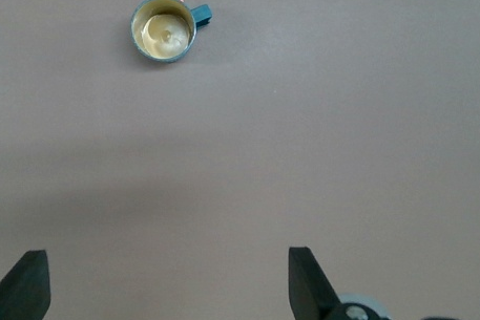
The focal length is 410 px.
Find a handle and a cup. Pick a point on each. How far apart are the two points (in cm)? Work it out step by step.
Handle: at (201, 14), depth ≈ 55.3 cm
Cup: at (164, 24), depth ≈ 60.1 cm
Difference in the image plane ≈ 5.4 cm
Depth difference = 60.1 - 55.3 = 4.8 cm
Total distance = sqrt(difference in the image plane^2 + depth difference^2) = sqrt(5.4^2 + 4.8^2) = 7.2 cm
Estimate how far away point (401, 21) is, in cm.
60.2
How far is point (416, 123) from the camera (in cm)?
61.2
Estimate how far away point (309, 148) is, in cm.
61.5
